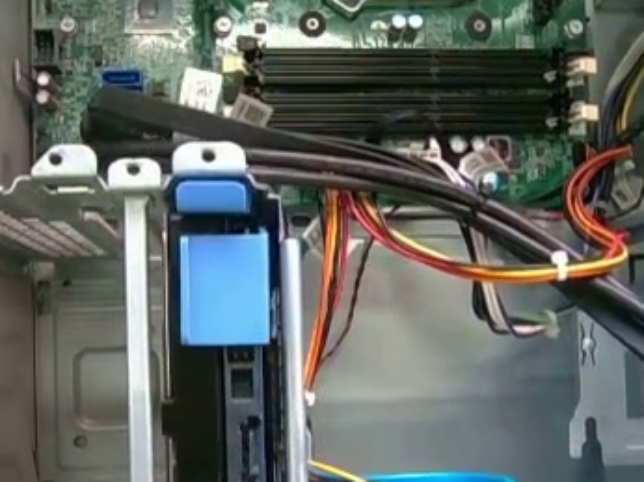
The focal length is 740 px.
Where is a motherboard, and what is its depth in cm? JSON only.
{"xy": [402, 8], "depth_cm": 32.5}
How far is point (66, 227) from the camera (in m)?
0.237
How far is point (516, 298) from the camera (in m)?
0.328
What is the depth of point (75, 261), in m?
0.325
